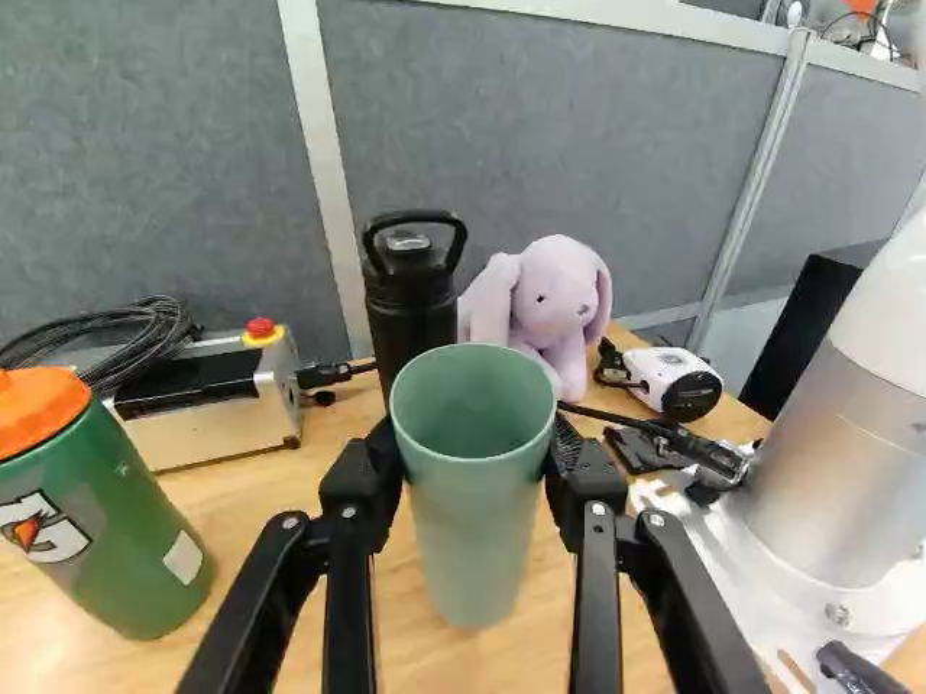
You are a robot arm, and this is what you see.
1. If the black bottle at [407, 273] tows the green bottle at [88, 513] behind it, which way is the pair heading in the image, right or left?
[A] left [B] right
[B]
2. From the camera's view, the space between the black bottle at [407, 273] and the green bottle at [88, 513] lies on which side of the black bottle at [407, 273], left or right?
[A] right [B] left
[B]
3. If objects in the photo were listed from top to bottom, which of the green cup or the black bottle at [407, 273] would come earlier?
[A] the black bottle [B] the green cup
[A]
